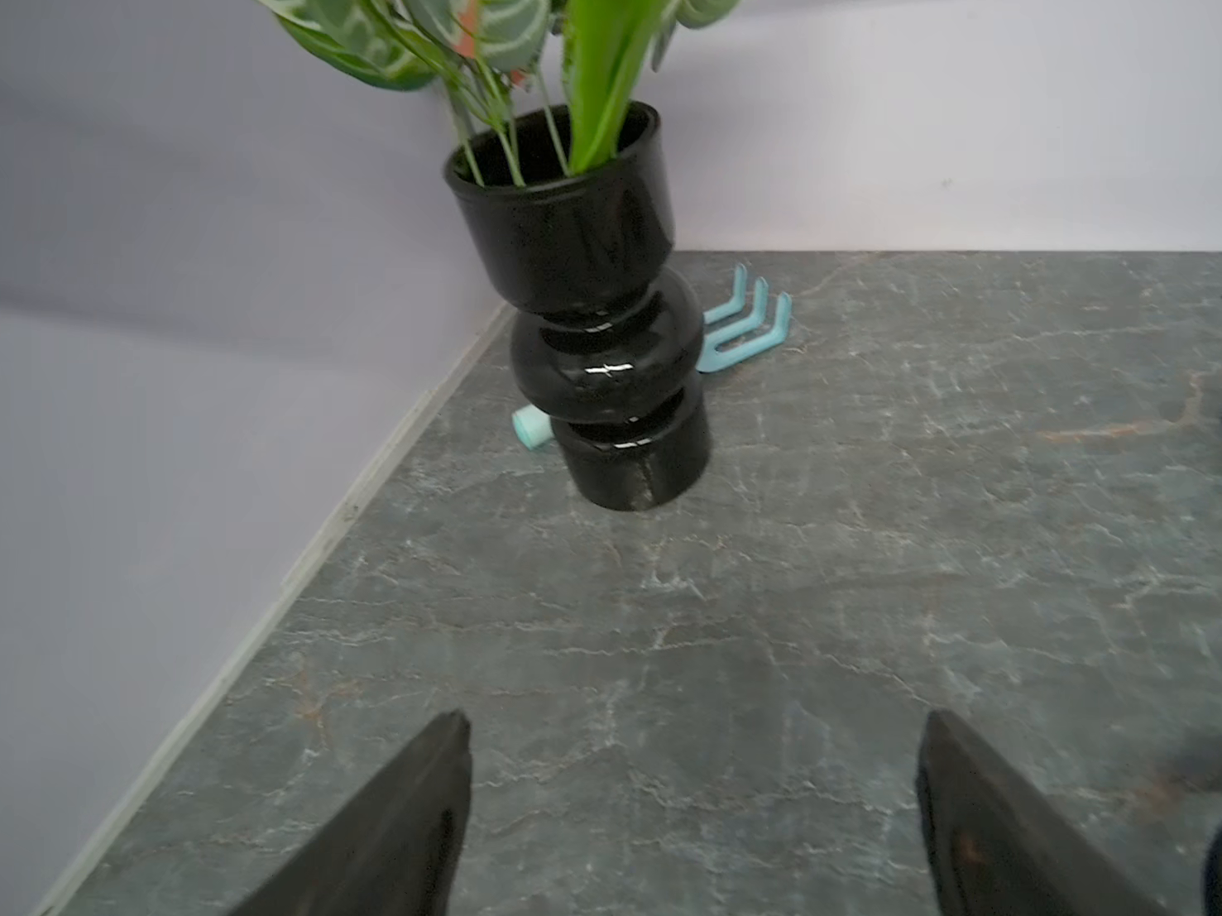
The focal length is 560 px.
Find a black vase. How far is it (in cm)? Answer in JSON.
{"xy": [573, 241], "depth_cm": 22.8}
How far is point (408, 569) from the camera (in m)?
0.33
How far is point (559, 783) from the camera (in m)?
0.24
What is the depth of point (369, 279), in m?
0.43
